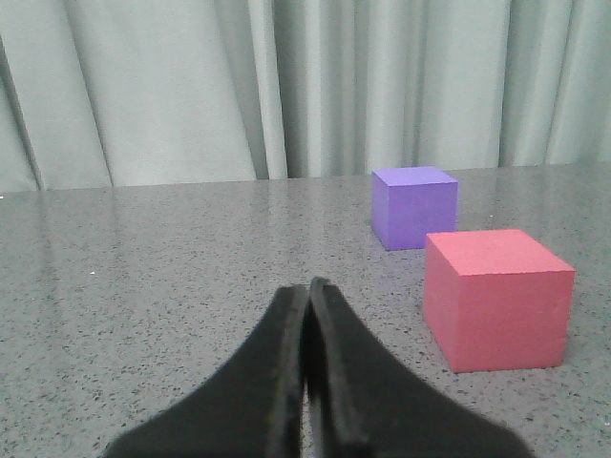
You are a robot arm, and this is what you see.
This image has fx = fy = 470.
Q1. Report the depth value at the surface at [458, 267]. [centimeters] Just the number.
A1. 24.6

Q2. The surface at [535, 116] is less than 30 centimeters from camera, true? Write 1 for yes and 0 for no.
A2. 0

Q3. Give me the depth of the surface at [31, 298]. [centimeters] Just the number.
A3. 35.6

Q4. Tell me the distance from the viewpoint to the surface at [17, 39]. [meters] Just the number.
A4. 0.571

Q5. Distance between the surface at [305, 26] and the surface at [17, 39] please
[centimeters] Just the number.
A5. 35.3

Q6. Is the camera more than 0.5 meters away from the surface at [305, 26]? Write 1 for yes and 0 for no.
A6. 1

